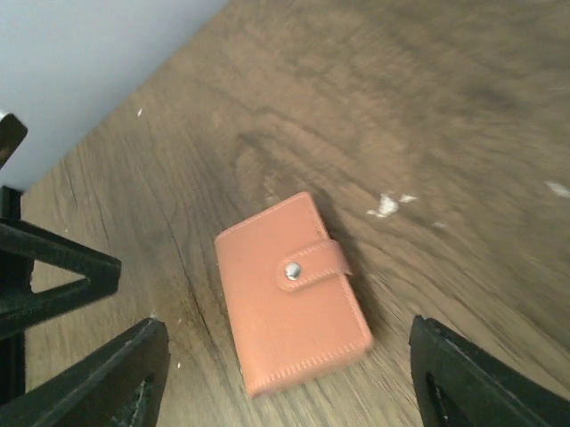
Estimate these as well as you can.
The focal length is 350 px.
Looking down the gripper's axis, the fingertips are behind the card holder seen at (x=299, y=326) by 7.4 cm.
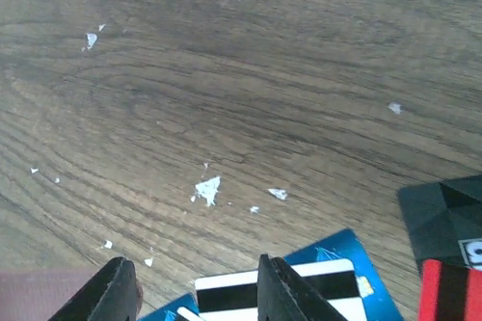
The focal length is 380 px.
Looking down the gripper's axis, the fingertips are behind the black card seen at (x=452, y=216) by 7.1 cm.
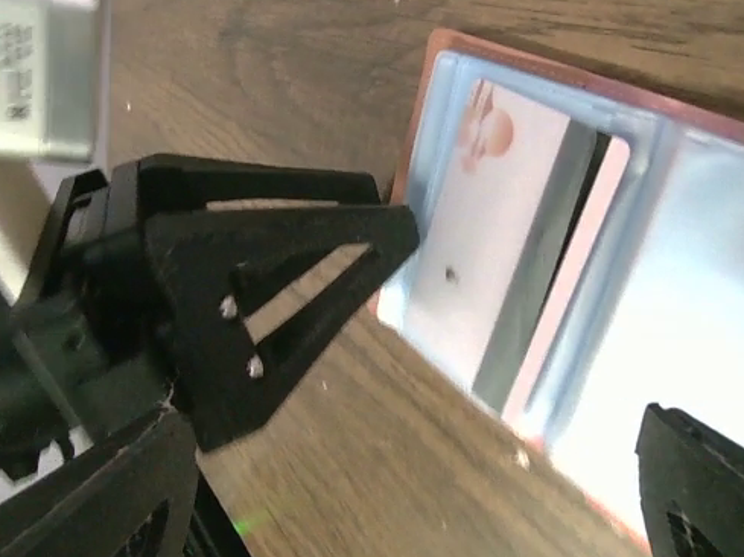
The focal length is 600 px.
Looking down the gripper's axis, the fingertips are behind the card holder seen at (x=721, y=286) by 3.6 cm.
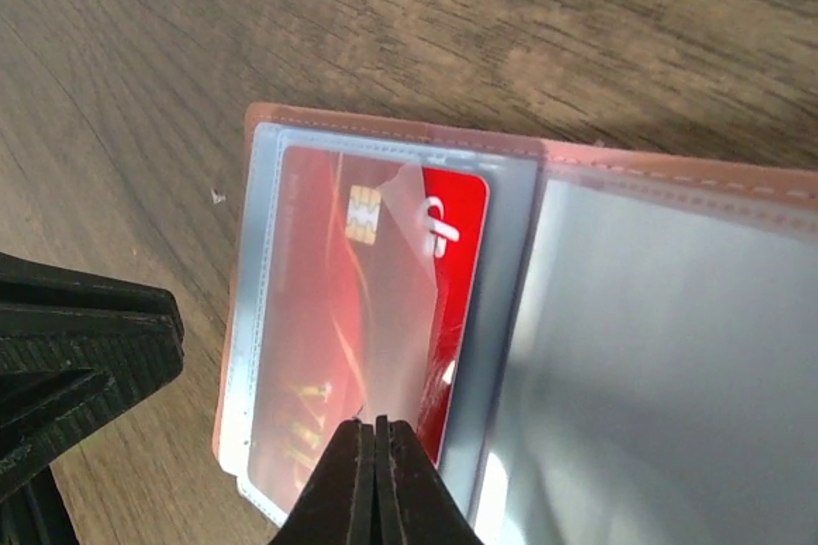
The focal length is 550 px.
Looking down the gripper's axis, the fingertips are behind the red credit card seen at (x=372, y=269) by 2.4 cm.
